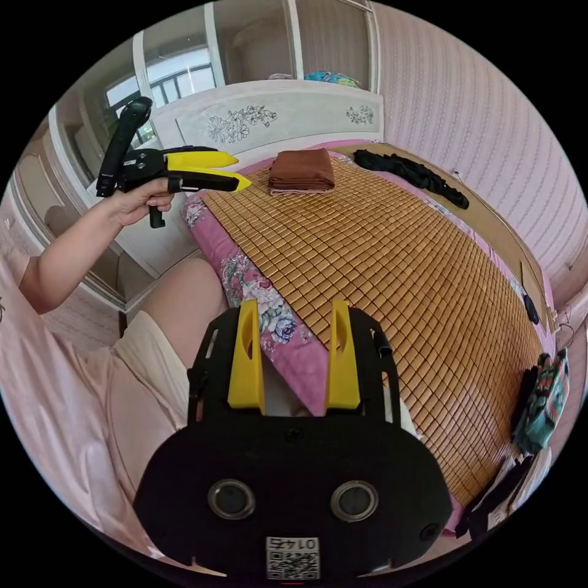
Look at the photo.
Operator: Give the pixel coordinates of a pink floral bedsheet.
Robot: 269,312
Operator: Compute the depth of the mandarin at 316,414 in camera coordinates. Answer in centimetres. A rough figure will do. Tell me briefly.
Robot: This photo doesn't show any mandarin.
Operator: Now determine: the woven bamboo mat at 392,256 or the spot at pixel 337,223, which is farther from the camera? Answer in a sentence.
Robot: Of the woven bamboo mat at 392,256 and the spot at pixel 337,223, the more remote from the camera is the spot at pixel 337,223.
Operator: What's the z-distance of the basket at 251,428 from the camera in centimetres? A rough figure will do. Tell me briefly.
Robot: This photo doesn't show any basket.
